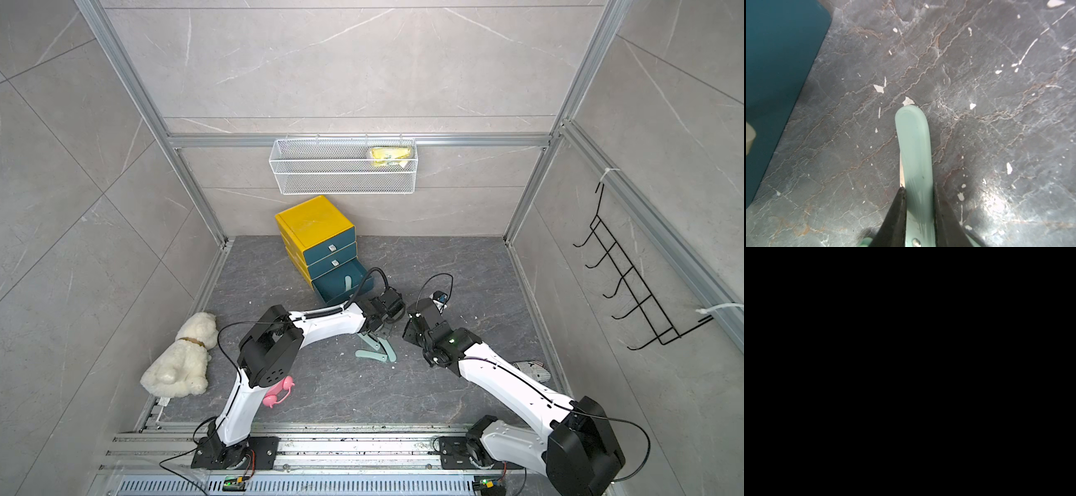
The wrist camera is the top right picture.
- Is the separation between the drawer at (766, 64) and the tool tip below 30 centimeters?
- Yep.
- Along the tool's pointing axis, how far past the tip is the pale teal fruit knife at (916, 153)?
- 0.8 centimeters.
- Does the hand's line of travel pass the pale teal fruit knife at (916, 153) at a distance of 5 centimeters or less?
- Yep.
